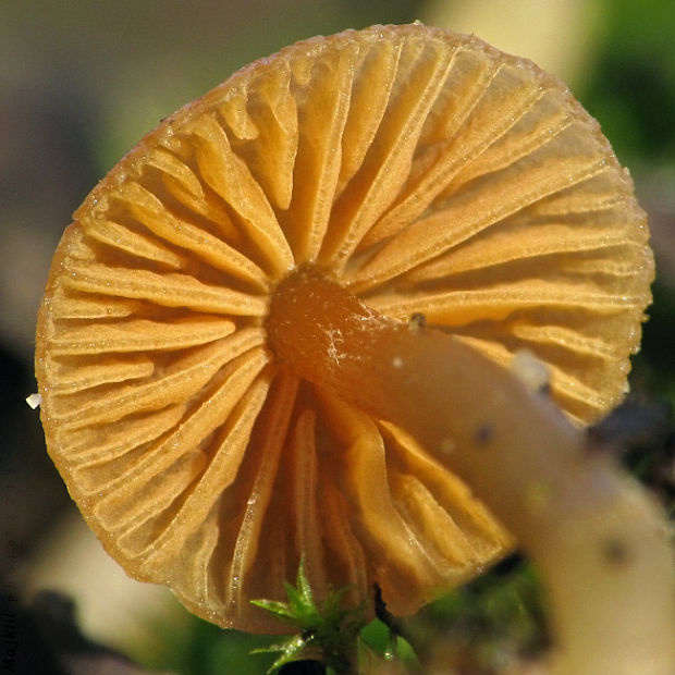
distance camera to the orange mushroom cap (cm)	2.4
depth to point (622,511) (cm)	2.0
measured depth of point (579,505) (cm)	2.0
